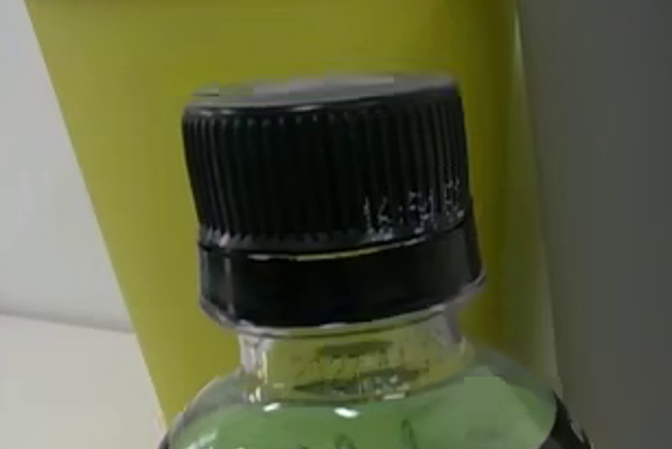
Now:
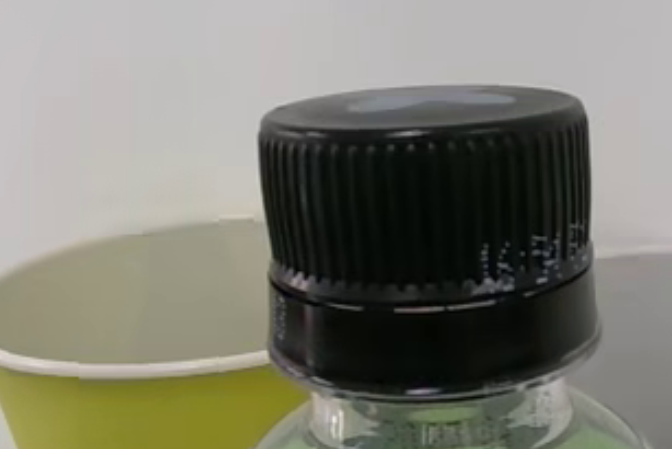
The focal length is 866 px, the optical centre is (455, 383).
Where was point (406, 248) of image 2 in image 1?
moved
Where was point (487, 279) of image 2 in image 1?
moved
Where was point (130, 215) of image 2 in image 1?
out of view
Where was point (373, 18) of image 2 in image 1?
out of view
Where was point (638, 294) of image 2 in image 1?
out of view
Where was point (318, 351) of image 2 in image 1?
on the gripper
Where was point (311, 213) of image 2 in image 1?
on the gripper
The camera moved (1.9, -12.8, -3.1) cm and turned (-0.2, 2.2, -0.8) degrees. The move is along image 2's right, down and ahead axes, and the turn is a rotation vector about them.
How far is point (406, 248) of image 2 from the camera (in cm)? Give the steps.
Match in image 1: it moved, so can't triangulate
Estimated depth ≈ 8.2 cm
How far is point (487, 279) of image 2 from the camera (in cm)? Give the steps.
Match in image 1: it moved, so can't triangulate
Estimated depth ≈ 8.3 cm
